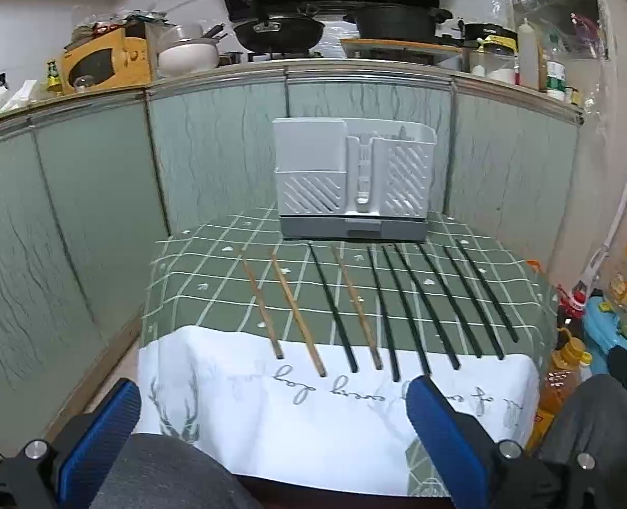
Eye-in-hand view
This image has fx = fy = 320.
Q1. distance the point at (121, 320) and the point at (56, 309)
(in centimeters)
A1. About 27.1 centimeters

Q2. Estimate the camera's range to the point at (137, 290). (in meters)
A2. About 0.904 meters

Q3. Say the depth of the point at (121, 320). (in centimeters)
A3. About 81.9 centimeters

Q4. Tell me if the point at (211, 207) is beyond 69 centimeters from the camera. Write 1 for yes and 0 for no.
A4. 1

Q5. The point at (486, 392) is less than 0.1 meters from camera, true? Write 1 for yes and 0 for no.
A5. 0

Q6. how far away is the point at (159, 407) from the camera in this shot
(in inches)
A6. About 12.0 inches

